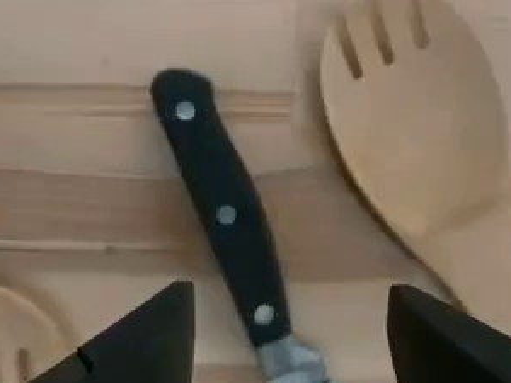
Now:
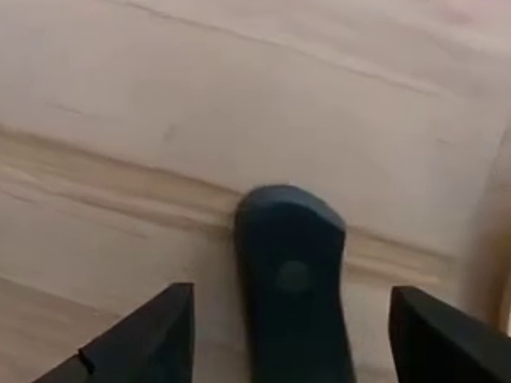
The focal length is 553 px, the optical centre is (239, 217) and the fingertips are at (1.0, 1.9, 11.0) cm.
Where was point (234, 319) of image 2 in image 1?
[170, 163]
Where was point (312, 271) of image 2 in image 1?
[196, 106]
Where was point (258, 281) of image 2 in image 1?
[171, 126]
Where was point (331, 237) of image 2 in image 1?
[203, 86]
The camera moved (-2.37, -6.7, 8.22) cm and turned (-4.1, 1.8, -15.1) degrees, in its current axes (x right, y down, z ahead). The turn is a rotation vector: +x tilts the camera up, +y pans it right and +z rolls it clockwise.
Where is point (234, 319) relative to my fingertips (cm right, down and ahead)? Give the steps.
Same point in image 1: (170, 163)
Lens distortion: small
With the camera's turn undone = (170, 163) rotated by (4.1, -1.8, 15.1) degrees = (174, 104)
Disparity in y = 104 − 319 = -215 px
Pixels from centre = 104 − 217 = -113 px
Depth = (focal length × move down − pixels from centre × move ahead) ÷ disparity = (553 × (-6.7) − (-113) × 8.22) ÷ (-215) = (-3705.1 − (-928.86)) ÷ (-215) = -2776.24 ÷ (-215) = 12.9 cm
Right of the camera = (x − centre x) × depth ÷ focal length = (234 − 239) × 12.9 ÷ 553 = -0.1 cm
Down from the camera = (y − centre y) × depth ÷ focal length = (319 − 217) × 12.9 ÷ 553 = 2.4 cm
From the fingertips = (right, down, depth) − fingertips = (-0.1, 2.4, 12.9) − (1.0, 1.9, 11.0) = (-1.1, 0.5, 1.9) cm
Between the fingers? no
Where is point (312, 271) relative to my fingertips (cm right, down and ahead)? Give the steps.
Same point in image 1: (196, 106)
Lens distortion: small
With the camera's turn undone = (196, 106) rotated by (4.1, -1.8, 15.1) degrees = (214, 54)
Disparity in y = 54 − 271 = -217 px
Pixels from centre = 54 − 217 = -163 px
Depth = (focal length × move down − pixels from centre × move ahead) ÷ disparity = (553 × (-6.7) − (-163) × 8.22) ÷ (-217) = (-3705.1 − (-1339.86)) ÷ (-217) = -2365.24 ÷ (-217) = 10.9 cm
Right of the camera = (x − centre x) × depth ÷ focal length = (312 − 239) × 10.9 ÷ 553 = 1.4 cm
Down from the camera = (y − centre y) × depth ÷ focal length = (271 − 217) × 10.9 ÷ 553 = 1.1 cm
From the fingertips = (right, down, depth) − fingertips = (1.4, 1.1, 10.9) − (1.0, 1.9, 11.0) = (0.4, -0.8, -0.1) cm
Between the fingers? yes
